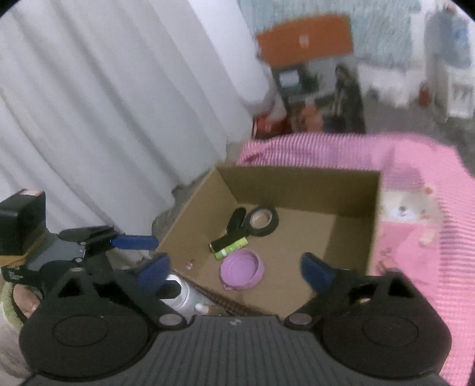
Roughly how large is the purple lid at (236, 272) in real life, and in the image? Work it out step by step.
Real size ≈ 8.4 cm
Edge pixels: (221, 282), (261, 258)
Apparent size = √((261 - 221)² + (282 - 258)²) = 47 px
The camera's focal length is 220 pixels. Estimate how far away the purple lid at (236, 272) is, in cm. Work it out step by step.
Distance from the camera = focal length · real size / apparent size = 220 · 8.4 / 47 = 39.3 cm
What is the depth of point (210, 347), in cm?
4.5
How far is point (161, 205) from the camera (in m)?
1.31
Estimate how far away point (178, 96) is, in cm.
116.4
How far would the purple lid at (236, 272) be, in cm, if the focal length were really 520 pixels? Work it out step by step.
Distance from the camera = focal length · real size / apparent size = 520 · 8.4 / 47 = 92.9 cm
